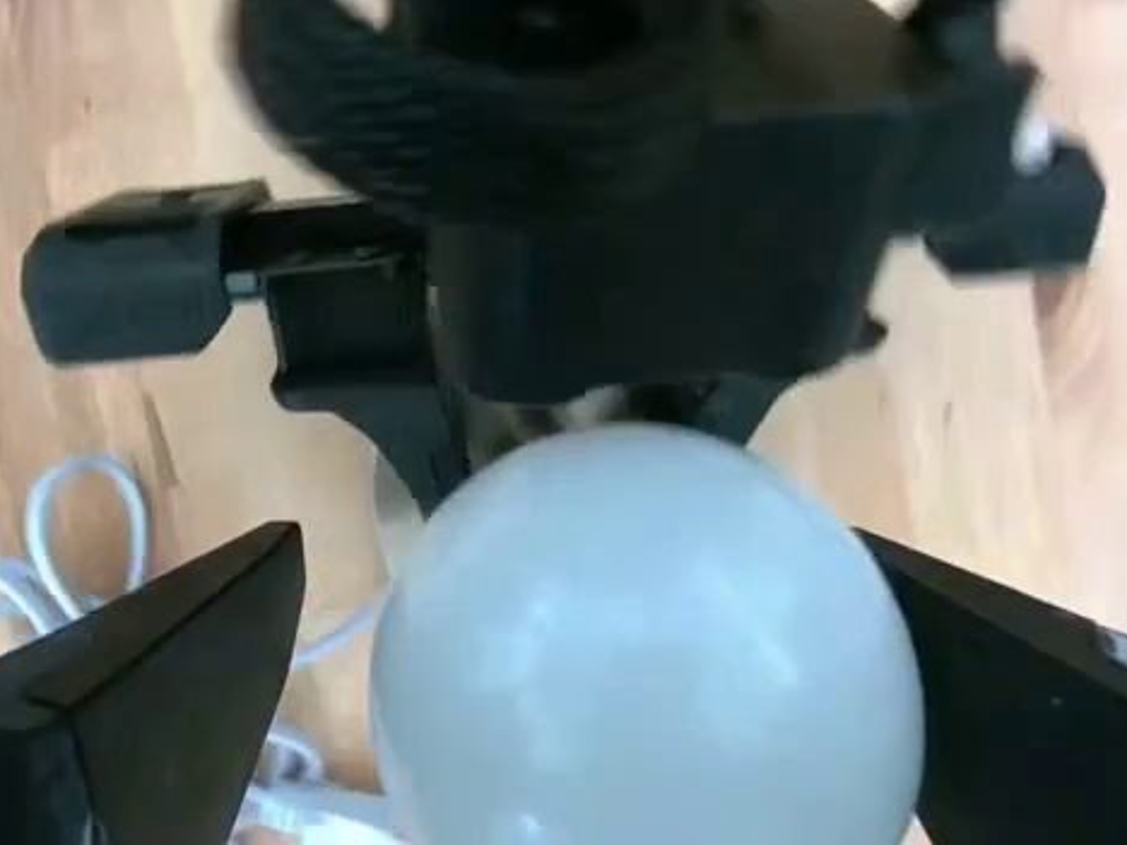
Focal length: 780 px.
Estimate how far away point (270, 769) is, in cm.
21.6
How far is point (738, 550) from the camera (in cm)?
7.7
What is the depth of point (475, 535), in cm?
8.3
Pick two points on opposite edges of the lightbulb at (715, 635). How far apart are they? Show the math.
Physical span: about 5.6 cm
Edge pixels: (379, 635), (906, 635)
Apparent span = 906 - 379 = 527 px
